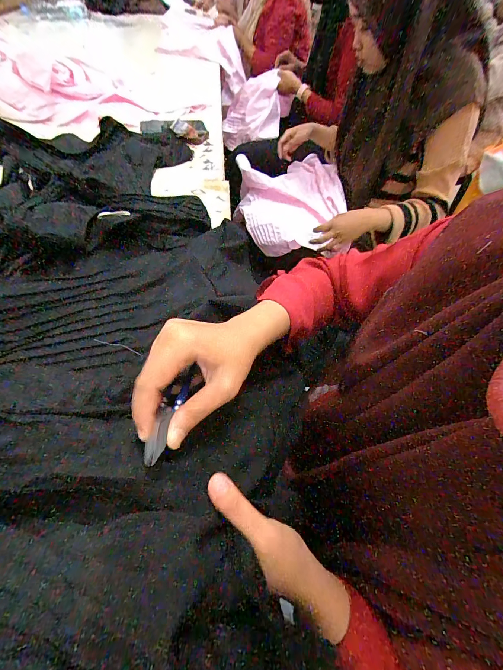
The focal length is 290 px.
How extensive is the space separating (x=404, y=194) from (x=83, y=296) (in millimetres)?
860

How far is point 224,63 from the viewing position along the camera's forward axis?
1359 mm

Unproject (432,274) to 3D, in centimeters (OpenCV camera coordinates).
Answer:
(16.5, -5.5, 26.8)

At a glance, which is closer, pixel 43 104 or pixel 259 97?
pixel 43 104

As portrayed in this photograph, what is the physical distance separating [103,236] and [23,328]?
0.168 meters

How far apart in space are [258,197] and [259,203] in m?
0.043

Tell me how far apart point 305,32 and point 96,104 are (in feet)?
4.019

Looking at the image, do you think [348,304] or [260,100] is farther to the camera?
[260,100]

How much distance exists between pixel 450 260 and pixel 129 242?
1.324 feet

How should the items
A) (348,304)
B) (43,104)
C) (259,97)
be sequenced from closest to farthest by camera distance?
(348,304) → (43,104) → (259,97)

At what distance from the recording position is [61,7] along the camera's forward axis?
57.14 inches

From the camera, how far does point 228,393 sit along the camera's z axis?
221mm

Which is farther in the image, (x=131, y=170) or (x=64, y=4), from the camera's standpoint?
(x=64, y=4)

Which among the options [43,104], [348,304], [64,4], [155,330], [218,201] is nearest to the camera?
[348,304]

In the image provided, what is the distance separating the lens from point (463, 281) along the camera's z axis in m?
0.257

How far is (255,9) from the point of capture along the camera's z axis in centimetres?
116.8

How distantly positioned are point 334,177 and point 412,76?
12.93 inches

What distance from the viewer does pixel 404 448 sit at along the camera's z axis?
0.953ft

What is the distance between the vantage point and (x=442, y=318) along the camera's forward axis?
276 millimetres

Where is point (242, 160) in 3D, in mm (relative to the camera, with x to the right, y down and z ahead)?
(-31, -618, 1042)

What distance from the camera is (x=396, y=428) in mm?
299

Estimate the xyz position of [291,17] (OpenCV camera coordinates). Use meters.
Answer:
(0.172, -1.363, 1.262)

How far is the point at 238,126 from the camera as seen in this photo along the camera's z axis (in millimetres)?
1228
